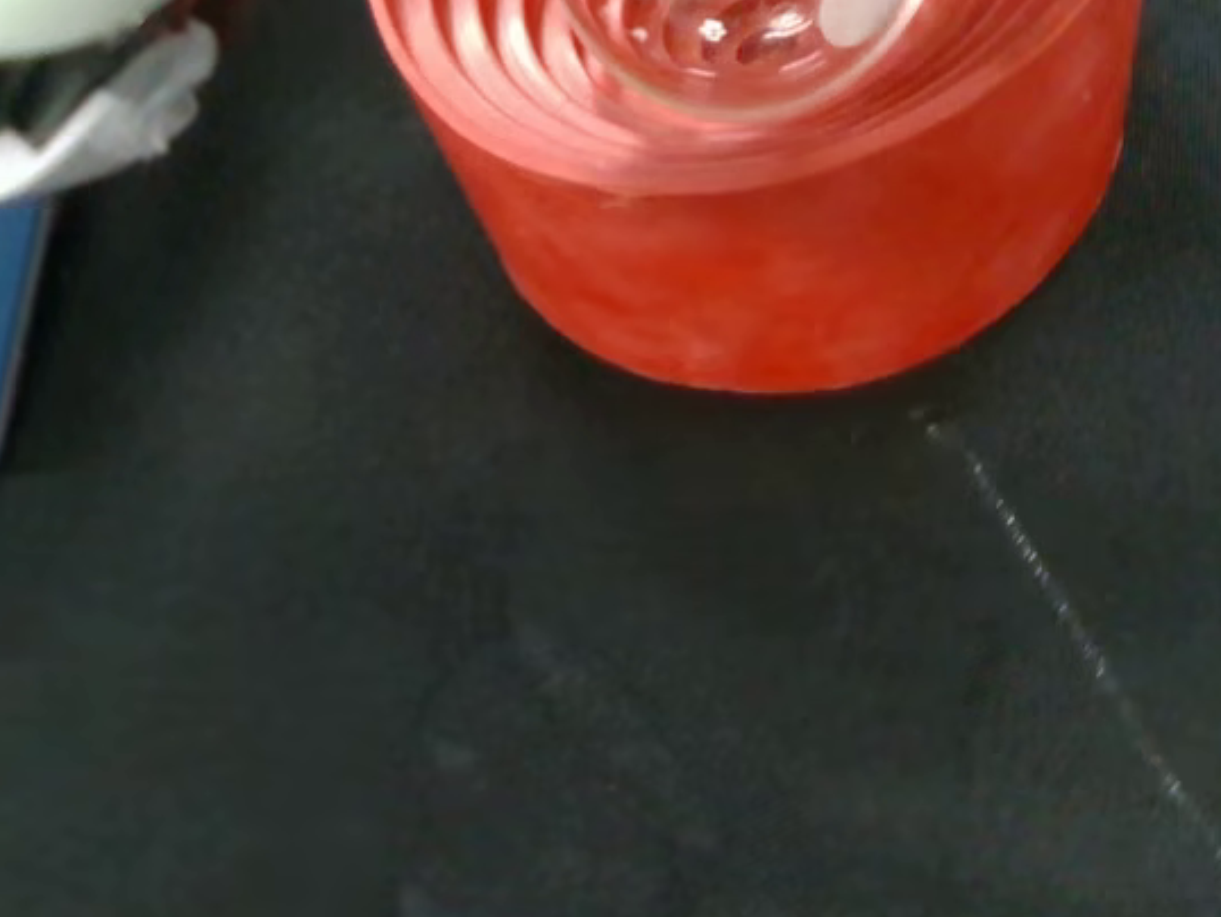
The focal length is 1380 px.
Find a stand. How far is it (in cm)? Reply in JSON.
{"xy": [797, 214], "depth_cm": 15.1}
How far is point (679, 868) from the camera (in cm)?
16.6
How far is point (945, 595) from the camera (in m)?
0.170
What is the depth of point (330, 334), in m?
0.213
